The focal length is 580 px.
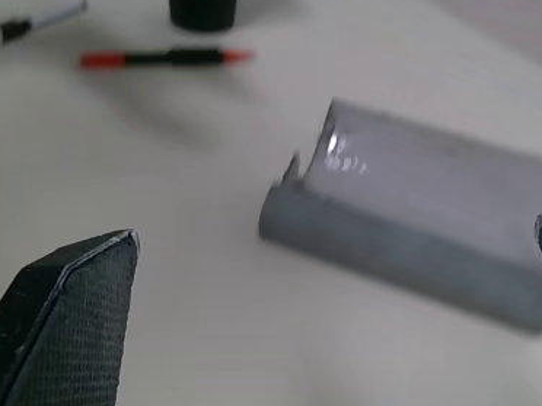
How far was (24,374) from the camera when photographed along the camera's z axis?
0.060 meters

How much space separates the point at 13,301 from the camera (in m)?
0.069

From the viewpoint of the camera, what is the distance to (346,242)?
298 millimetres

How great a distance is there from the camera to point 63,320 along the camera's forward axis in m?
0.070

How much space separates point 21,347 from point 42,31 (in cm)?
50.1

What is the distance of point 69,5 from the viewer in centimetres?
54.2

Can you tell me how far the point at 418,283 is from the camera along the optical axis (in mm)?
289

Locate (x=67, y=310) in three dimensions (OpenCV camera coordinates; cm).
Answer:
(-2.5, 1.3, 7.2)

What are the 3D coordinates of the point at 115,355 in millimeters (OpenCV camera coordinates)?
(-24, 24, 88)

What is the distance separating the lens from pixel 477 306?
11.03 inches

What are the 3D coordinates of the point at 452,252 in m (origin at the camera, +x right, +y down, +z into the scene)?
(0.091, 0.025, 0.286)

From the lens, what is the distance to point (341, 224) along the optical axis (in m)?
0.301

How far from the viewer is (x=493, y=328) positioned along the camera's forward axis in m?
0.285
